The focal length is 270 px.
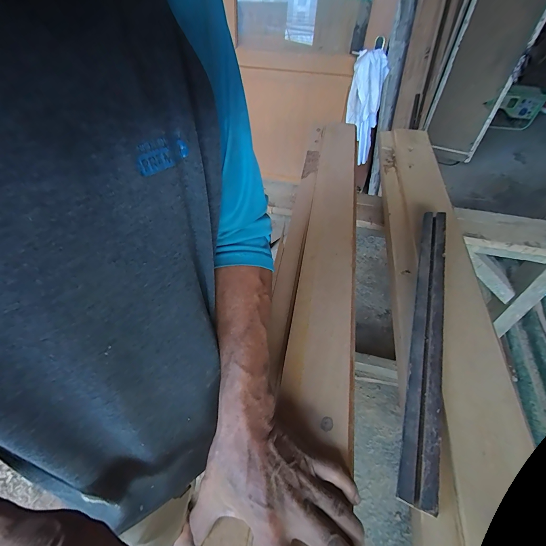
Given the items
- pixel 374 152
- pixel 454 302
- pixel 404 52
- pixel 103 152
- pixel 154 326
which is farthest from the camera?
pixel 374 152

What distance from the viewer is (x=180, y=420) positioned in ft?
0.986

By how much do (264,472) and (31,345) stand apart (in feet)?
0.697

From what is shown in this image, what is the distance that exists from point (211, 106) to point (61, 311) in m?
0.157

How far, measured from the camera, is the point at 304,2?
53.16 inches

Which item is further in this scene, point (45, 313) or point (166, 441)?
point (166, 441)

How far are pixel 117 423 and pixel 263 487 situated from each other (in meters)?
0.139

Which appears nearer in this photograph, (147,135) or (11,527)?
(147,135)

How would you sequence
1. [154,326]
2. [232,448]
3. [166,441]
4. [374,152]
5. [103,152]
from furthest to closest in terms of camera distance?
[374,152], [166,441], [232,448], [154,326], [103,152]

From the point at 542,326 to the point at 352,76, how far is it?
1464 millimetres

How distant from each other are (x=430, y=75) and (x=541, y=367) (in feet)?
5.662

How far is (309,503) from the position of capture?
25.1 centimetres

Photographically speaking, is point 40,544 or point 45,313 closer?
point 45,313

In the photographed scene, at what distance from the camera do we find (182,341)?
0.243 meters

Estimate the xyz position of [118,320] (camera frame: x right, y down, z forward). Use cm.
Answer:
(-10.3, 3.1, 18.2)

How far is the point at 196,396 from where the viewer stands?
30.3cm

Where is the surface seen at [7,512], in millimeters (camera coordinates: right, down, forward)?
(-233, 211, 240)

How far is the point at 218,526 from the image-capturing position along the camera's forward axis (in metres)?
0.269

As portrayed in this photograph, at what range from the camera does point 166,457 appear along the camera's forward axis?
32.5 centimetres

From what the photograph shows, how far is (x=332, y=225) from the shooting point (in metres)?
0.536

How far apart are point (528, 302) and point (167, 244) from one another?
0.902 m

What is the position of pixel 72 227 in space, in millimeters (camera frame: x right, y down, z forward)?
(-101, -23, 137)

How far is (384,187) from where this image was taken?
0.650m
